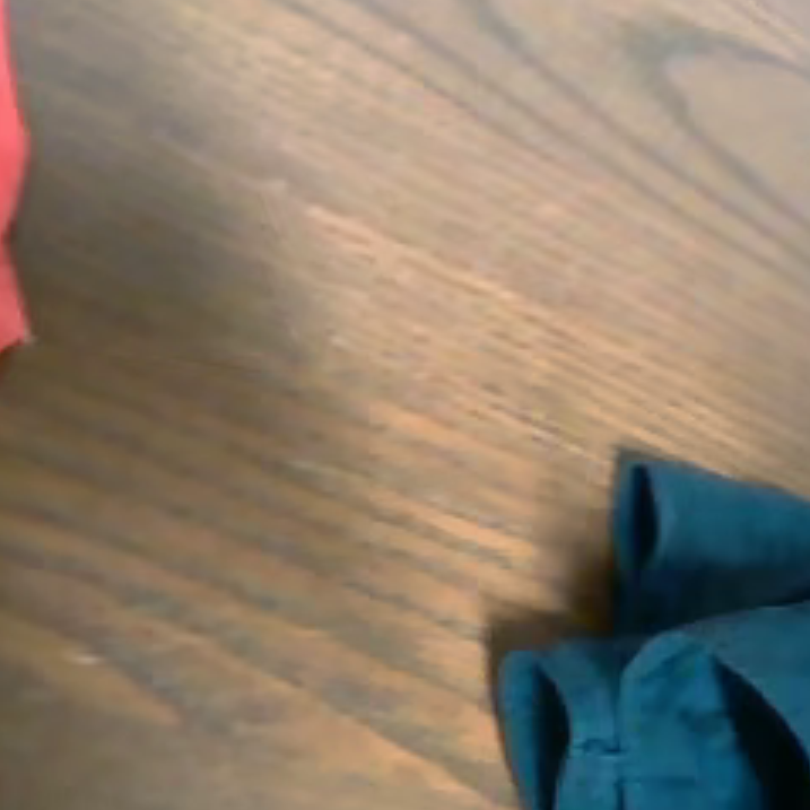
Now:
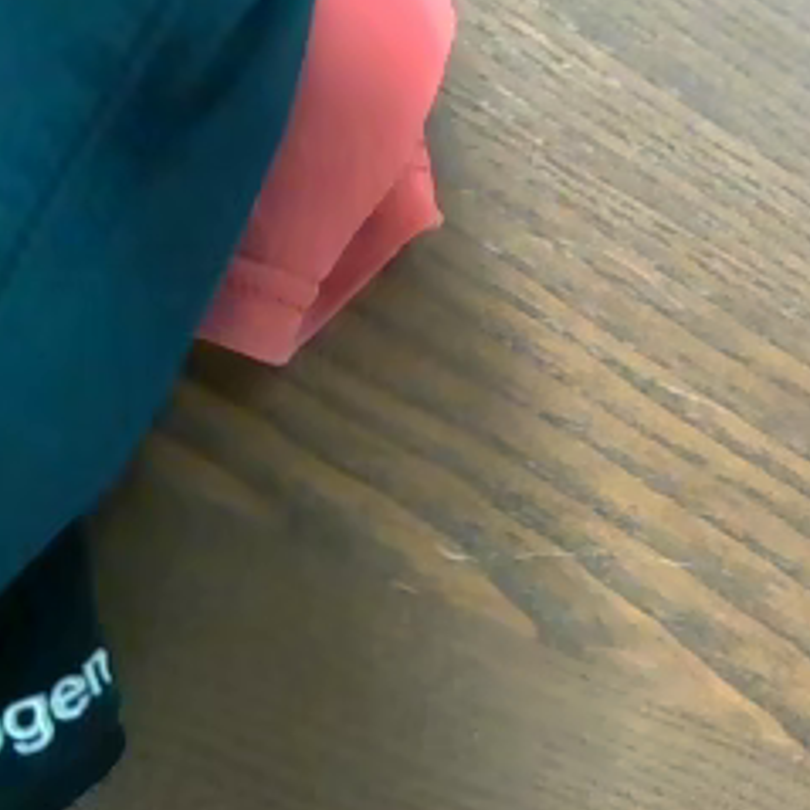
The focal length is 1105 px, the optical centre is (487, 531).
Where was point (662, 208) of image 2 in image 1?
[277, 294]
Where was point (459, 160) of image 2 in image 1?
[54, 275]
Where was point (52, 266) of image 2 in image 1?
out of view
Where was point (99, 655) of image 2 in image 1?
out of view
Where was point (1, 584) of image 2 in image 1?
out of view
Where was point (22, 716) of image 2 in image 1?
out of view
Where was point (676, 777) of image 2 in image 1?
out of view
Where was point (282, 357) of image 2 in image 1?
out of view
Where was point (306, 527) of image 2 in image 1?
out of view
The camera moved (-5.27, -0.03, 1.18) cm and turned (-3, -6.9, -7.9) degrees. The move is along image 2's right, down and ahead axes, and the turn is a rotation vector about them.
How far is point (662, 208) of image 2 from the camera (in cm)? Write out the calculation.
In image 1: (277, 294)
Lens distortion: small
With the camera's turn undone = (277, 294) rotated by (3, 6.9, 7.9) degrees = (449, 219)
Disparity in x = 449 - 662 = -213 px
Pixels from centre = 449 - 487 = -38 px
Depth = (focal length * move right - pixels from centre * move ahead) / disparity = (1105 * (-5.27) - (-38) * 1.18) / (-213) = (-5823.35 - (-44.84)) / (-213) = -5778.51 / (-213) = 27.1 cm
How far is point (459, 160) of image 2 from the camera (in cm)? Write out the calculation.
In image 1: (54, 275)
Lens distortion: small
With the camera's turn undone = (54, 275) rotated by (3, 6.9, 7.9) degrees = (237, 177)
Disparity in x = 237 - 459 = -222 px
Pixels from centre = 237 - 487 = -250 px
Depth = (focal length * move right - pixels from centre * move ahead) / disparity = (1105 * (-5.27) - (-250) * 1.18) / (-222) = (-5823.35 - (-295)) / (-222) = -5528.35 / (-222) = 24.9 cm
